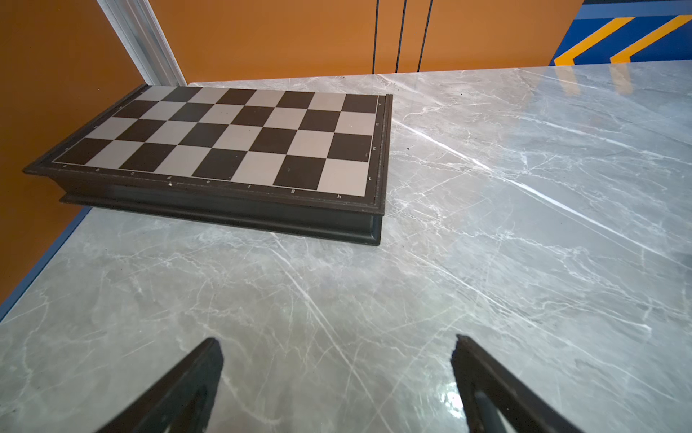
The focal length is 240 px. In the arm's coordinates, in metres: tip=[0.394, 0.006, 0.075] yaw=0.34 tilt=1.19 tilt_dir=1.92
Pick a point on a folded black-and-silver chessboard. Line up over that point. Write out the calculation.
Folded black-and-silver chessboard: at (240, 143)
Going straight down, the gripper lands at: (341, 379)
Offset right in the picture: about -0.090 m
Offset up in the picture: about 0.165 m
Picture right, in the arm's axes = (cos(yaw), sin(yaw)) = (cos(0.34), sin(0.34)) = (0.943, 0.333)
Picture up, in the arm's axes = (-sin(yaw), cos(yaw)) = (-0.333, 0.943)
Move = offset right * picture right + offset up * picture up = -0.090 * (0.943, 0.333) + 0.165 * (-0.333, 0.943) = (-0.140, 0.126) m
Goal = tip + move = (0.394, 0.006) + (-0.140, 0.126) = (0.254, 0.132) m
Length of the move = sqrt((-0.140)^2 + 0.126^2) = 0.188 m
Lined up before the move (within 0.02 m)? 0.188 >= 0.02, so no
